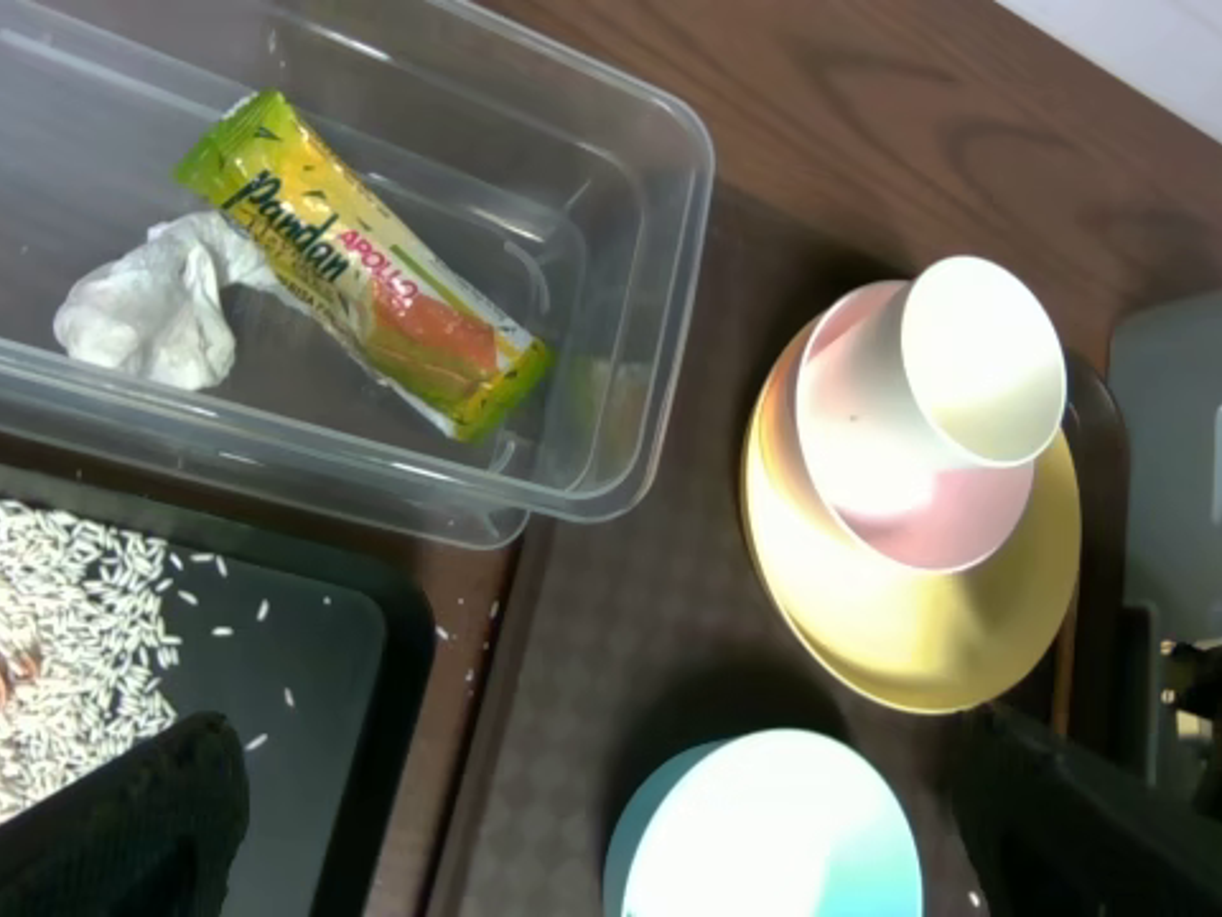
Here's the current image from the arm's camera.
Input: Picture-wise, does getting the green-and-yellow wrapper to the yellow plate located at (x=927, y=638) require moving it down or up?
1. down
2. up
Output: 1. down
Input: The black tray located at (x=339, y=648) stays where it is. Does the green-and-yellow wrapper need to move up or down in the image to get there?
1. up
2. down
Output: 2. down
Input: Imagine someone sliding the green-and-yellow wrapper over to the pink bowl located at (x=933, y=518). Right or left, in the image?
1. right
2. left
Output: 1. right
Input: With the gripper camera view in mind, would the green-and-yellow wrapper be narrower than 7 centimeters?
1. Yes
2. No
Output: 1. Yes
